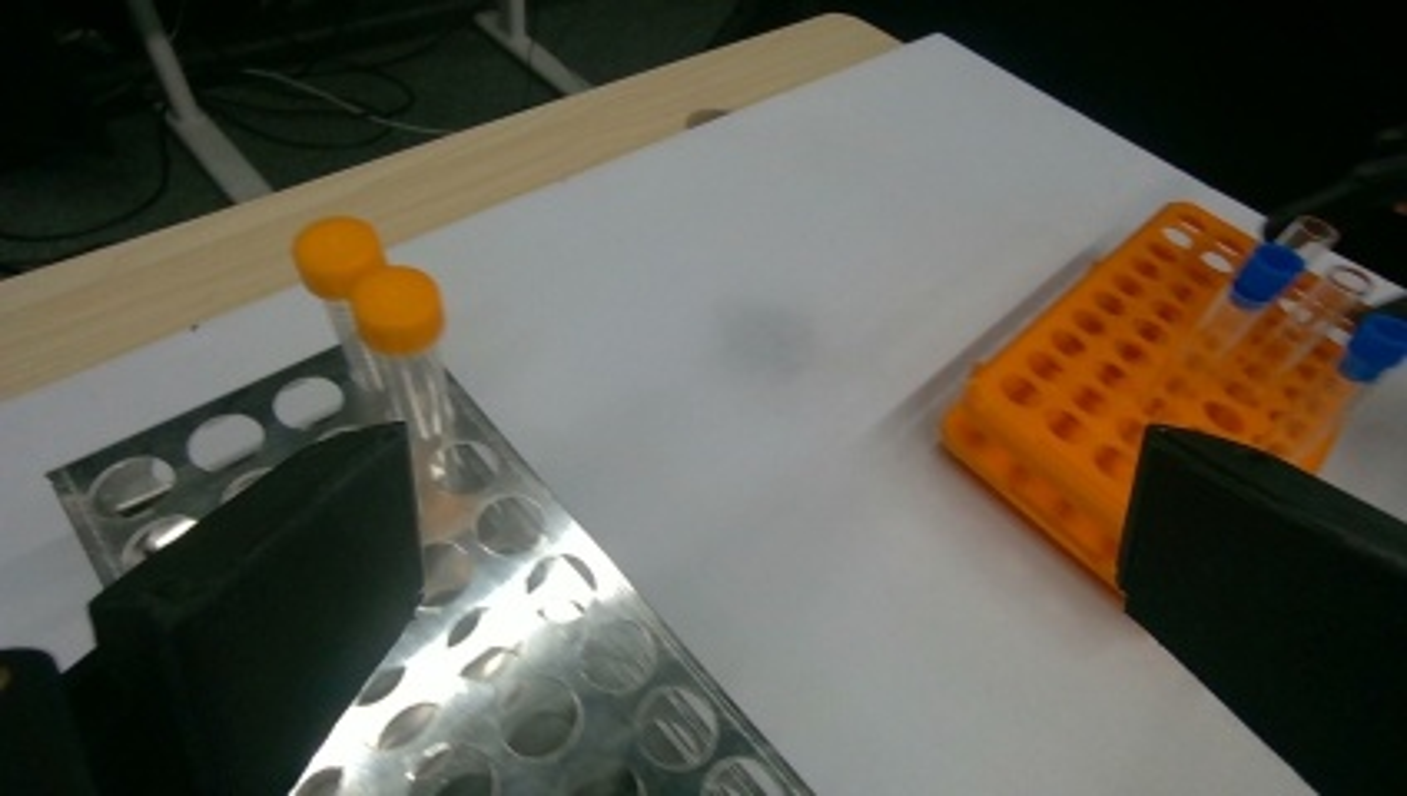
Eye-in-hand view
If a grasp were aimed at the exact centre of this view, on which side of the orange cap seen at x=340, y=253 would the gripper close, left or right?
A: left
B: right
B
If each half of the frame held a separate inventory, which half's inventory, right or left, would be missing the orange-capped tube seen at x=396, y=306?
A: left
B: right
B
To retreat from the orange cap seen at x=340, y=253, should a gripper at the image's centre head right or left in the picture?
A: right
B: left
A
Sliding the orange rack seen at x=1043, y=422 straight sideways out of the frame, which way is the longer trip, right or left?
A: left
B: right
A
